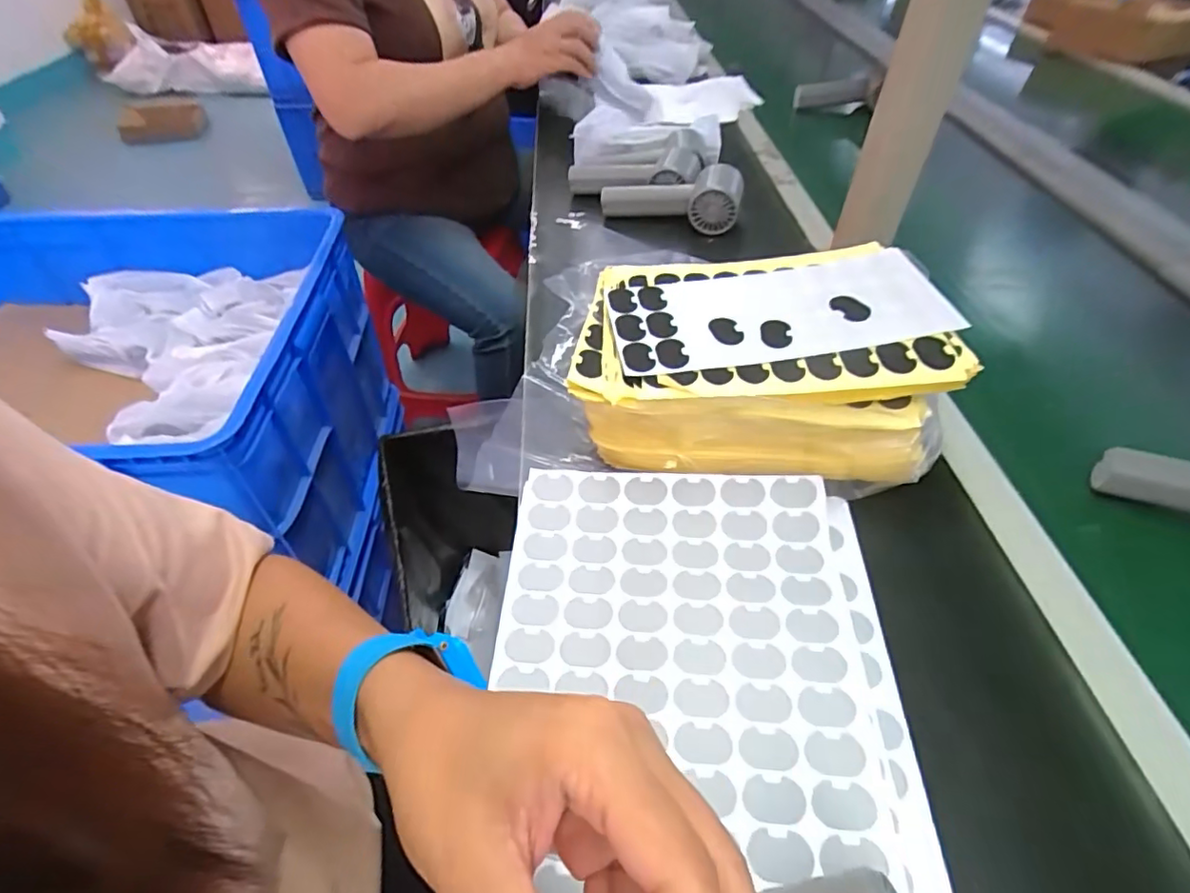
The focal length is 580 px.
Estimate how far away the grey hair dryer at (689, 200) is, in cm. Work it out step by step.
Edge pixels: (603, 214), (744, 185)
Actual size ≈ 16.2 cm
Size in pixels = √((744 - 603)² + (214 - 185)²) = 144 px
Distance = focal length · actual size / size in pixels = 580 · 16.2 / 144 = 65.2 cm
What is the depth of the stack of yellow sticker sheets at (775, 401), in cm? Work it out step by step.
Edge pixels: (575, 343), (982, 367)
Actual size ≈ 29.5 cm
Size in pixels = √((982 - 575)² + (367 - 343)²) = 408 px
Distance = focal length · actual size / size in pixels = 580 · 29.5 / 408 = 41.9 cm
